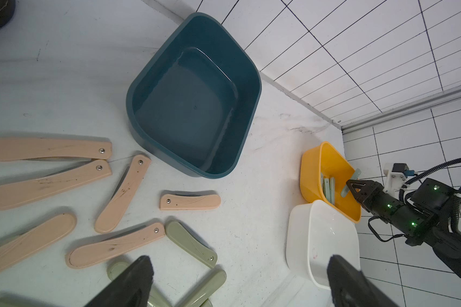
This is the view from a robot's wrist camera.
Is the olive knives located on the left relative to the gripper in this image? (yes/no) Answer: Yes.
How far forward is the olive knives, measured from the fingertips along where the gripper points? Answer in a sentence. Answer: Ignoring sideways offset, the olive knives are ahead of the fingertips along the gripper's pointing direction by 12.4 cm.
